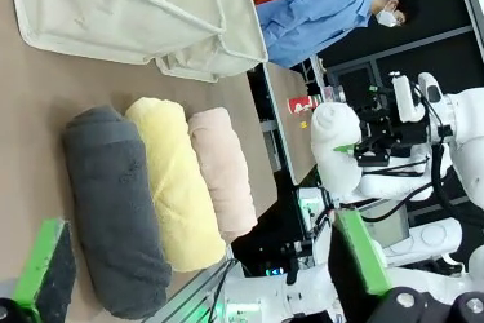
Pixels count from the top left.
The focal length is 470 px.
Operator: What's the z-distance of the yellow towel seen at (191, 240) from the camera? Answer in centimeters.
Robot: 54.8 centimeters
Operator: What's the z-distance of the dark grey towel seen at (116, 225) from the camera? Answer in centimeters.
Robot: 42.4 centimeters
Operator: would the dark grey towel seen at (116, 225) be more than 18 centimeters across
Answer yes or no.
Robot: No
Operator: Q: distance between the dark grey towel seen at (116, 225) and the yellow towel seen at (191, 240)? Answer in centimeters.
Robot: 15.2 centimeters
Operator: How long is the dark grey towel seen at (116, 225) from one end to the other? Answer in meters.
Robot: 0.209 meters
